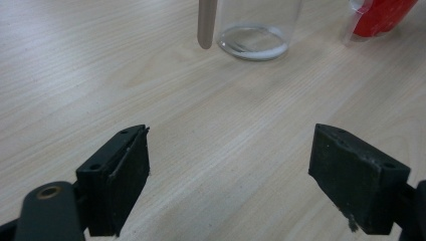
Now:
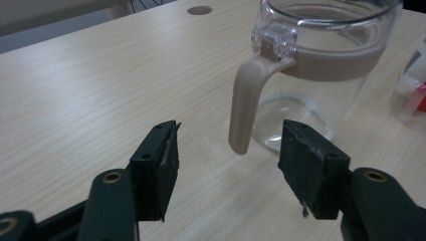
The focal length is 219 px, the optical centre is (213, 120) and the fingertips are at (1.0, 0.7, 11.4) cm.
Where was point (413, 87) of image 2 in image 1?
[354, 11]
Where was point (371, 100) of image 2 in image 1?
[324, 29]
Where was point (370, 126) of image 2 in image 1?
[319, 46]
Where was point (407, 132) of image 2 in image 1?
[347, 51]
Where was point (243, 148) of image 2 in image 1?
[208, 40]
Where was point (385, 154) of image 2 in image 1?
[325, 63]
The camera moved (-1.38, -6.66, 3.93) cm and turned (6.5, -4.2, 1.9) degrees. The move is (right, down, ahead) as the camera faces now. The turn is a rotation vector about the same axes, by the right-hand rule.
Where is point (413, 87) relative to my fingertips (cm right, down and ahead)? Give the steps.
In image 1: (354, 11)
Lens distortion: small
With the camera's turn undone = (354, 11) rotated by (-6.5, 4.2, -1.9) degrees = (367, 31)
Parallax in y = 31 − 87 = -56 px
Pixels from centre = 31 − 120 = -89 px
Depth = (focal length × move down − pixels from centre × move ahead) / parallax = (219 × (-6.66) − (-89) × 3.93) / (-56) = (-1458.54 − (-349.77)) / (-56) = -1108.77 / (-56) = 19.8 cm
Right of the camera ≈ 18.3 cm
Down from the camera ≈ -3.0 cm
From the fingertips = (right, down, depth) − fingertips = (18.3, -3.0, 19.8) − (1.0, 0.7, 11.4) = (17.3, -3.7, 8.4) cm
Between the fingers? no
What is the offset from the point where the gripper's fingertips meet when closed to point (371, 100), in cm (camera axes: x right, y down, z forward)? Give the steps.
In image 1: (324, 29)
Lens distortion: small
With the camera's turn undone = (324, 29) rotated by (-6.5, 4.2, -1.9) degrees = (337, 50)
Parallax in y = 50 − 100 = -50 px
Pixels from centre = 50 − 120 = -70 px
Depth = (focal length × move down − pixels from centre × move ahead) / parallax = (219 × (-6.66) − (-70) × 3.93) / (-50) = (-1458.54 − (-275.1)) / (-50) = -1183.44 / (-50) = 23.7 cm
Right of the camera ≈ 17.3 cm
Down from the camera ≈ -2.2 cm
From the fingertips = (right, down, depth) − fingertips = (17.3, -2.2, 23.7) − (1.0, 0.7, 11.4) = (16.3, -2.9, 12.3) cm
Between the fingers? no
